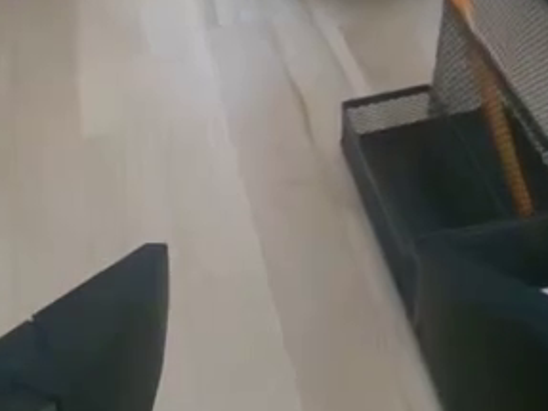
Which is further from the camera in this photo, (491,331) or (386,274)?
(386,274)

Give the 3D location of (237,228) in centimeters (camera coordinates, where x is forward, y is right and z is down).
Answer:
(34.7, -2.1, 1.3)

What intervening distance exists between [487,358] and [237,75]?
357 mm

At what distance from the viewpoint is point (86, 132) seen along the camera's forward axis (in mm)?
397

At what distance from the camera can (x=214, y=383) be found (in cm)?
29.6

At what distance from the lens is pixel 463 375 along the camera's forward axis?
9.0 centimetres

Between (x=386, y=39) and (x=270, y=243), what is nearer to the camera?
(x=270, y=243)

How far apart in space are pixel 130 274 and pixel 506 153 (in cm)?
24.9

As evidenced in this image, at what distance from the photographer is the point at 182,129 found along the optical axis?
394mm

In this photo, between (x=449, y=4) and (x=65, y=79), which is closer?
(x=449, y=4)

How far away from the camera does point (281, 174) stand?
0.367 m

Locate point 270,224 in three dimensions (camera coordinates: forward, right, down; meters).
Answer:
(0.347, -0.003, 0.010)

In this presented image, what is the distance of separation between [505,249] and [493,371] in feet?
0.751

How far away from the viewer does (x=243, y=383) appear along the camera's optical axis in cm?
29.5

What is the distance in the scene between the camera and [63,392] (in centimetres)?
6.2

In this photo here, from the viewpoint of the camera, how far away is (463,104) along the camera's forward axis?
33.3 cm

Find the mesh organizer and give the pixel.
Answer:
(531, 165)

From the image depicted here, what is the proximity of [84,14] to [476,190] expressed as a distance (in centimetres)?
32.1
